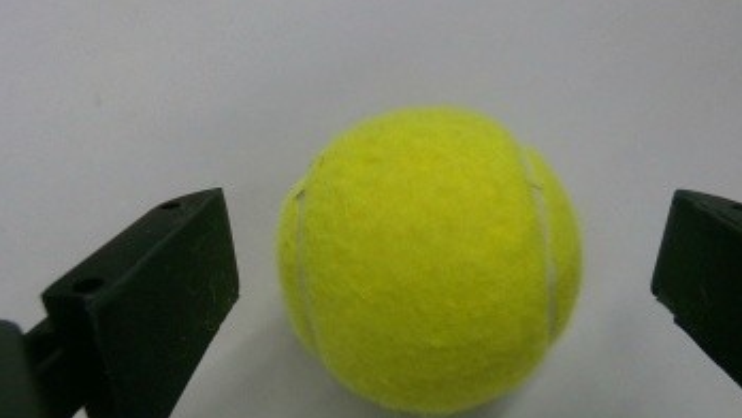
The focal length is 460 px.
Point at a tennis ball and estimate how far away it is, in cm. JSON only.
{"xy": [429, 252], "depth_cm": 7.0}
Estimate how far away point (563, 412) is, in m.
0.124
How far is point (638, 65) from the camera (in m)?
0.176
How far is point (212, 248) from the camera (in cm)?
8.5
